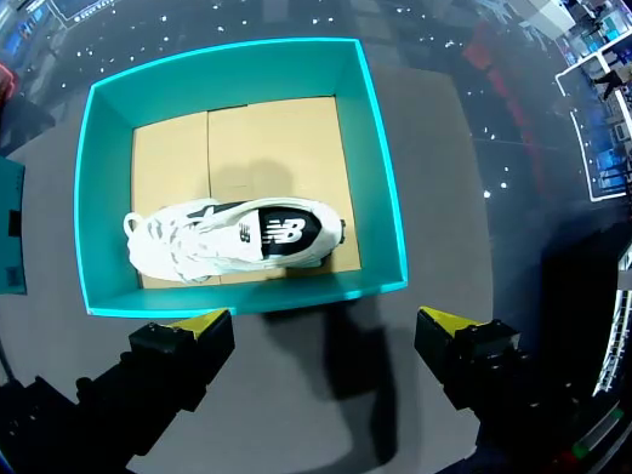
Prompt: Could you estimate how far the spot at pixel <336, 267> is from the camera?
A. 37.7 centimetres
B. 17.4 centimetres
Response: A

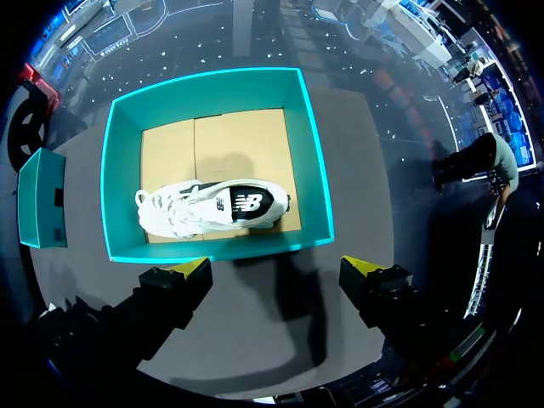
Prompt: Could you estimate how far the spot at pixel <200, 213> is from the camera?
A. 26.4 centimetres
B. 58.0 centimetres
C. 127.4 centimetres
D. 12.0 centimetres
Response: A

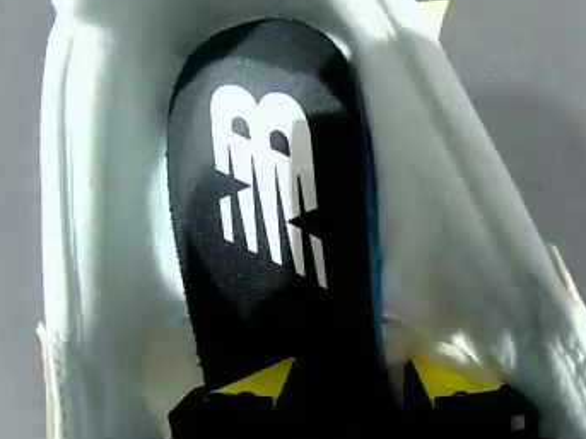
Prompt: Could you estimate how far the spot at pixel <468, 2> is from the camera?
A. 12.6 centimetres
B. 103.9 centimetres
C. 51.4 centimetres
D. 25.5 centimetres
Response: A

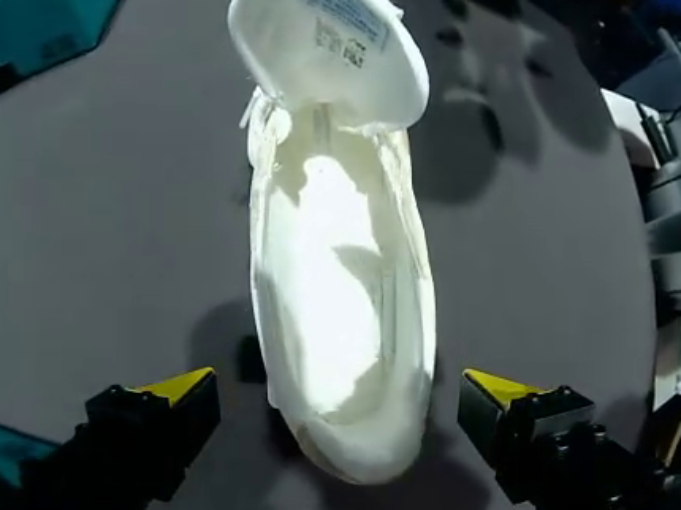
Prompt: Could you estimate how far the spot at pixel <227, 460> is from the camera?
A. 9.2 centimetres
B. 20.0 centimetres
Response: B

